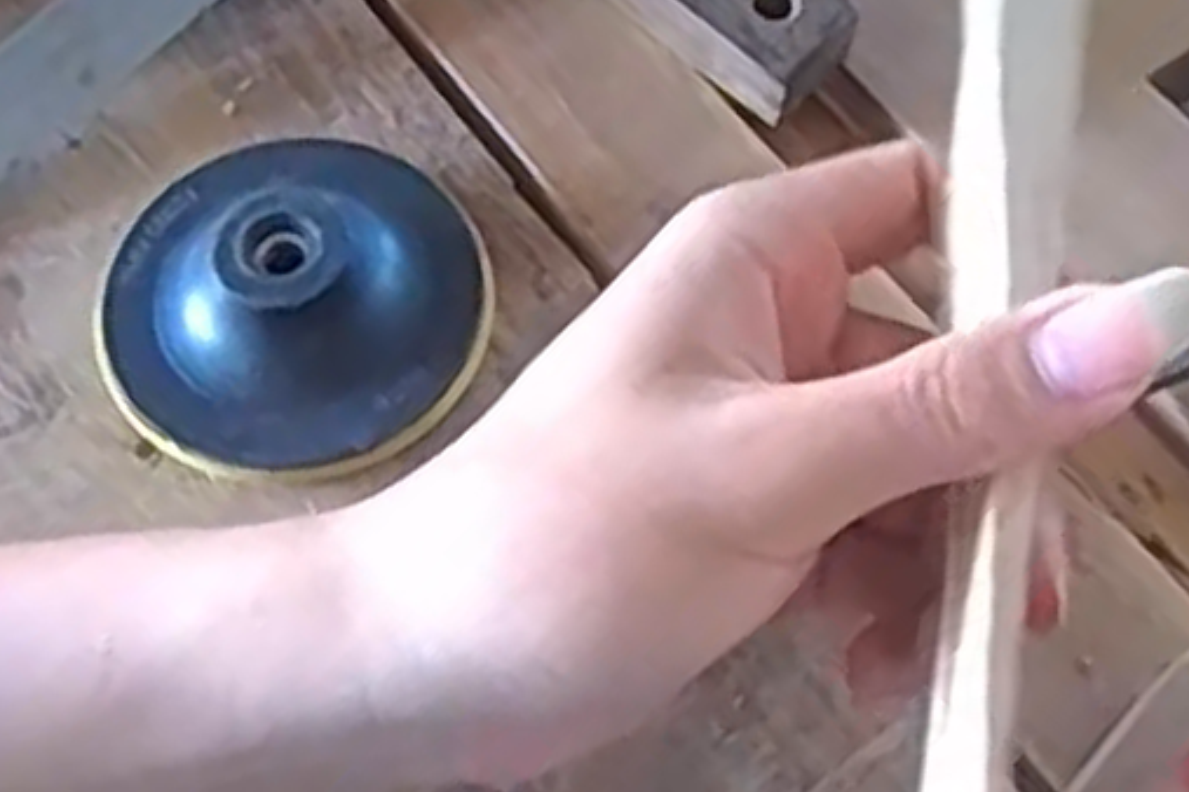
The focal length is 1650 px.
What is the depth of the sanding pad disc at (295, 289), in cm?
38.0
